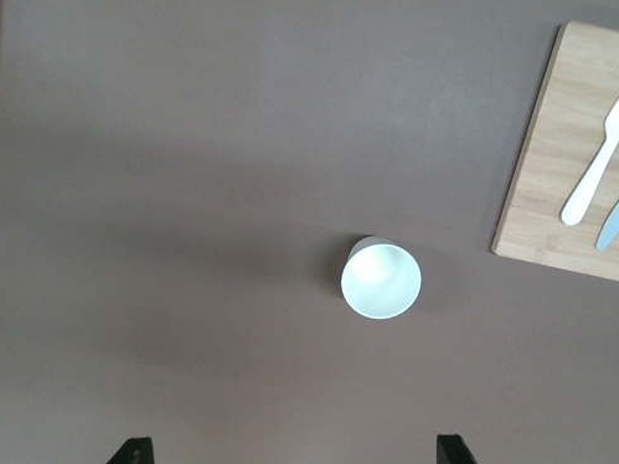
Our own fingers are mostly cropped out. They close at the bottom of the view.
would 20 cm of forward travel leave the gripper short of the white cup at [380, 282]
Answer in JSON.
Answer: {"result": true}
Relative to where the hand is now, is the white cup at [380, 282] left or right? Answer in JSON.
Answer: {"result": "right"}
